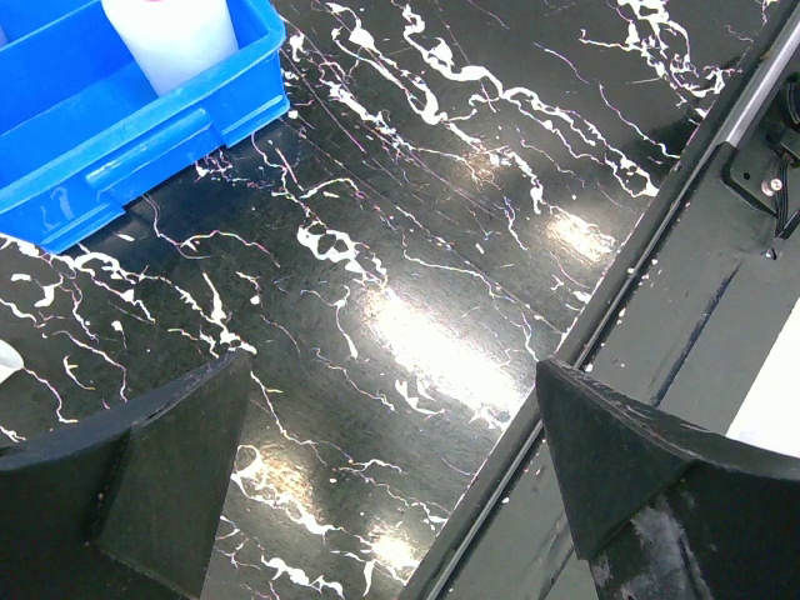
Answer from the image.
After a horizontal flip of the image, would the metal base rail at (650, 250) sit on the right side of the white red-nozzled squeeze bottle at (169, 38)?
=> no
If horizontal pixel positions are counted from the image's left edge, is the white red-nozzled squeeze bottle at (169, 38)'s value smaller or larger than the gripper's?
=> smaller
A time-of-flight sensor at the camera times light round trips. Which gives the longer round trip: the white red-nozzled squeeze bottle at (169, 38) or the metal base rail at (650, 250)?
=> the metal base rail
In a 1x2 grid whose cells are indexed by decreasing x, which cell contains the metal base rail at (650, 250), column 1 or column 0?
=> column 0
